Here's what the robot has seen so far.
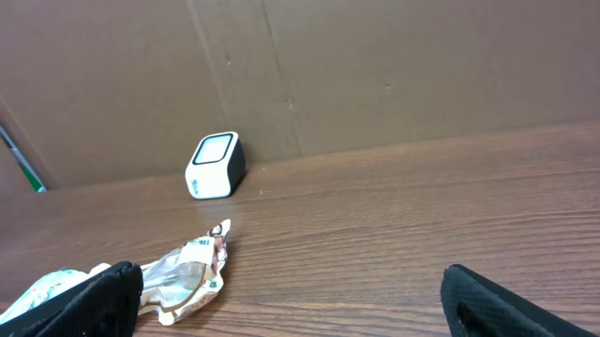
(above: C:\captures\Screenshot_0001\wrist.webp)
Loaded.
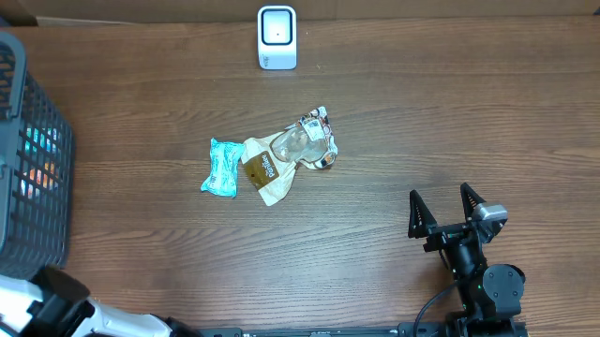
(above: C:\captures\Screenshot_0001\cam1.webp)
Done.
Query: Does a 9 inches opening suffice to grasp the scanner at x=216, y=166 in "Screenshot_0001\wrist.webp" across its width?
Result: yes
